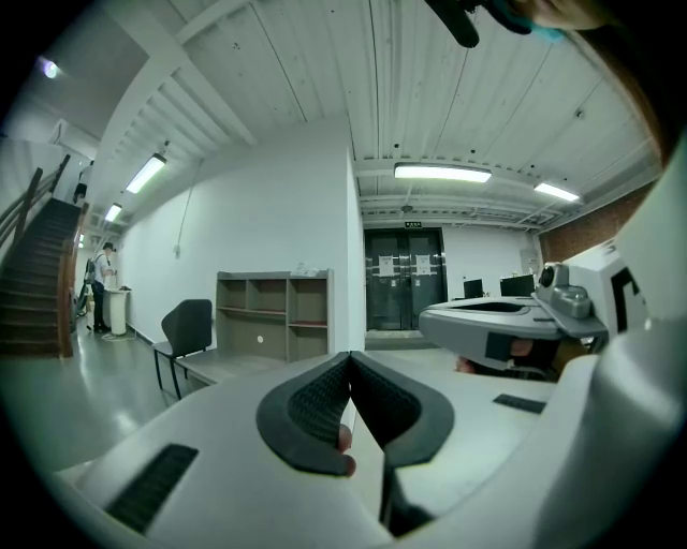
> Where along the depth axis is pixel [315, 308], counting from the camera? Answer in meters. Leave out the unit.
1.015
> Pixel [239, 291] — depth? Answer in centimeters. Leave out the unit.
111.5
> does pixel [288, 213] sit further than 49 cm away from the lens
Yes
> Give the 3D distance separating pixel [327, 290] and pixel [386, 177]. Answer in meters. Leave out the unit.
2.144
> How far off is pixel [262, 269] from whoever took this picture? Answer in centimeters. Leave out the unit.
111.5
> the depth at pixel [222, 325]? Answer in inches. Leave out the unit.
40.7
